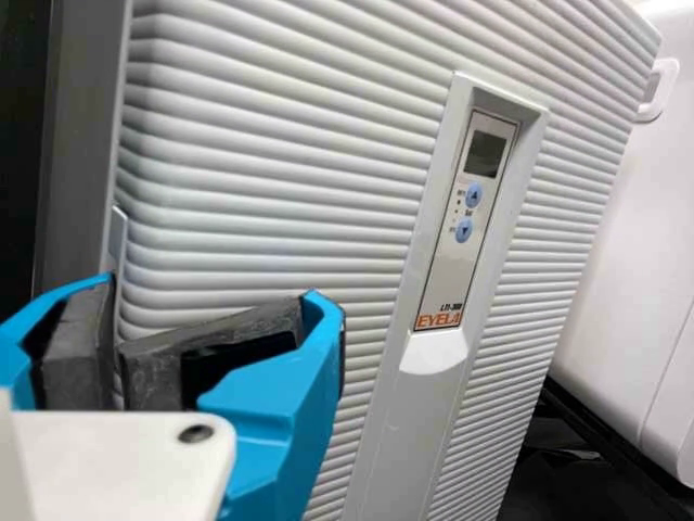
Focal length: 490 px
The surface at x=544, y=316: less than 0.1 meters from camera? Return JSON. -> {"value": false}
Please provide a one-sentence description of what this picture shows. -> The picture shows a blue gripper with dark pads in front of a pale, ribbed EYELA appliance that has a small display and two blue arrow buttons, with another white object to the right.
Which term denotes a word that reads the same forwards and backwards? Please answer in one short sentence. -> Such a word is called a palindrome.
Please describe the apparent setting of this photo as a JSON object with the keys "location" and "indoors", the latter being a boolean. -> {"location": "an equipment area, possibly a laboratory", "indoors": true}
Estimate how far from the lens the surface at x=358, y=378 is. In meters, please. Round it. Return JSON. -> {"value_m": 0.24}
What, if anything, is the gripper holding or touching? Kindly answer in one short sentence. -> The gripper's jaws are positioned around a slim, pale strip at the left edge of the ribbed panel, although it is unclear whether they are touching it.
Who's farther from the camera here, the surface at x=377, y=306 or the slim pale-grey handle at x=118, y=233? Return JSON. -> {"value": "surface at x=377, y=306"}
